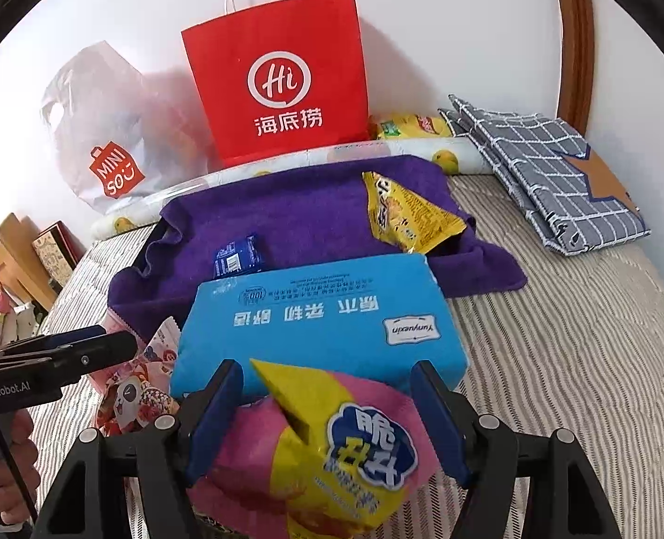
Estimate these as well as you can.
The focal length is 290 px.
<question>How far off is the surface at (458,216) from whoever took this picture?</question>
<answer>23.4 centimetres</answer>
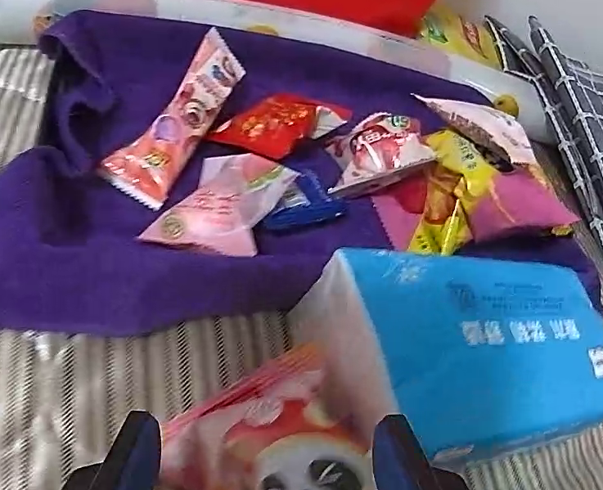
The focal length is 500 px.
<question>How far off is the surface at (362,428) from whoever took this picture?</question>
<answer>16.8 centimetres</answer>
